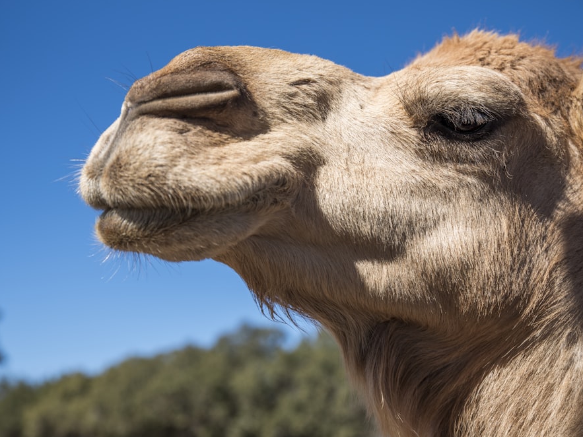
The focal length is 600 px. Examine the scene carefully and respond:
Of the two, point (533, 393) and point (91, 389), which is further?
point (91, 389)

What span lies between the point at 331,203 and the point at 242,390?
50538 millimetres

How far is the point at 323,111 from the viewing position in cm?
263

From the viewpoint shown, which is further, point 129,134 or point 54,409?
point 54,409

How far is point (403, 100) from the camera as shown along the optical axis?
2640mm

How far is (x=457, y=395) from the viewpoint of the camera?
2610 mm

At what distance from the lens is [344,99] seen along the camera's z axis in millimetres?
2709

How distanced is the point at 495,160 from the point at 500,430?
1114 mm

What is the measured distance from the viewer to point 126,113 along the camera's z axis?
2325mm

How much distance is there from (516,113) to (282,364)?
169 ft

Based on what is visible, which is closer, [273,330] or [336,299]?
[336,299]

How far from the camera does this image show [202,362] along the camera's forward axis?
59671 mm

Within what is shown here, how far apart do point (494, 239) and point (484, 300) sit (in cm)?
25

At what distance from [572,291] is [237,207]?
4.68 feet

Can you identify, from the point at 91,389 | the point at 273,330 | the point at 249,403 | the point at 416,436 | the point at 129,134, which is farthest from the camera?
the point at 273,330

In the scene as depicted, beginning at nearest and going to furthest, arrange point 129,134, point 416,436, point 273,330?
point 129,134
point 416,436
point 273,330

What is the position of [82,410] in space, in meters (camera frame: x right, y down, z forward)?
(-18.85, 17.38, 53.78)

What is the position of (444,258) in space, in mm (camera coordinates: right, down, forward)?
(629, 165, 2452)

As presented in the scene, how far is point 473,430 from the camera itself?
250 centimetres

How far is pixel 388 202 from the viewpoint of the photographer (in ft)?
8.11

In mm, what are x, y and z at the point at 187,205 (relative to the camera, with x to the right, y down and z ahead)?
(-381, -47, 2172)

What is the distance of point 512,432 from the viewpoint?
2409 mm

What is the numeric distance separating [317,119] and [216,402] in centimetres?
5325
